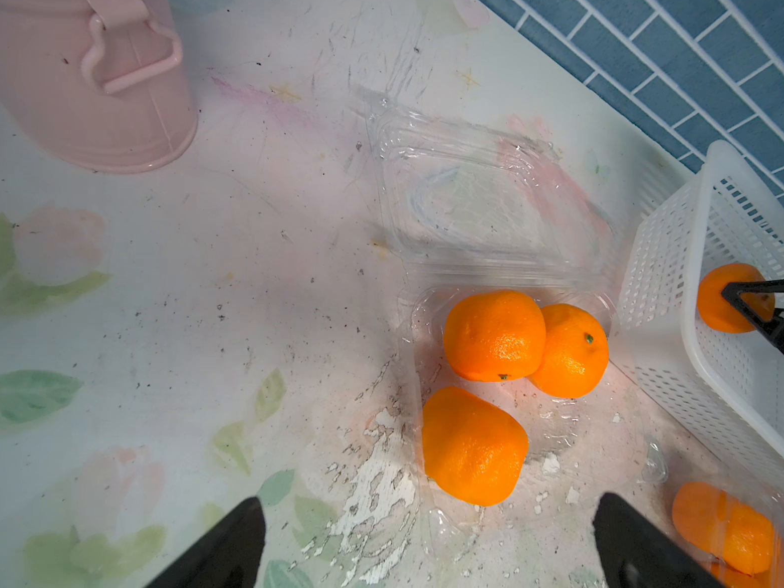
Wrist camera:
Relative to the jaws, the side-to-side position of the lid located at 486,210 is 6cm to the right.
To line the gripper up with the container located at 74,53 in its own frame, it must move 11cm up.
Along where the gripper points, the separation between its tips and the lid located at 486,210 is 28cm.
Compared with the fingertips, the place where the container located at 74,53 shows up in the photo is higher.
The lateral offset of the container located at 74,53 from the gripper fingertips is 15cm to the left.
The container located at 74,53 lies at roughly 14cm from the camera.
